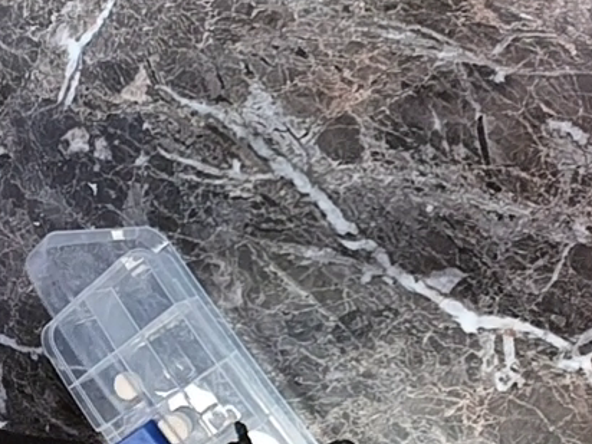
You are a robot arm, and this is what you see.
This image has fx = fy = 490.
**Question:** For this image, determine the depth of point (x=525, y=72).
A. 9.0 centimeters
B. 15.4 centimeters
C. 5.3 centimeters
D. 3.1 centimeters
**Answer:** B

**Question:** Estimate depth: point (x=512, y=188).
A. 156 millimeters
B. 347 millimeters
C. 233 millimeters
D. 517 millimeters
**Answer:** A

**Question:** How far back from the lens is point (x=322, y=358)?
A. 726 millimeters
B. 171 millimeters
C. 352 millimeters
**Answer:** B

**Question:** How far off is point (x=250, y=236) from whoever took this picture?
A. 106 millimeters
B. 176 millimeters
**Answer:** B

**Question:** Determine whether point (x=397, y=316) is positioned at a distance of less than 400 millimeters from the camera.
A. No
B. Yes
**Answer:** B

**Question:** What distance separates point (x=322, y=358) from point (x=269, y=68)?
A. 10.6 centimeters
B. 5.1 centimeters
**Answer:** A

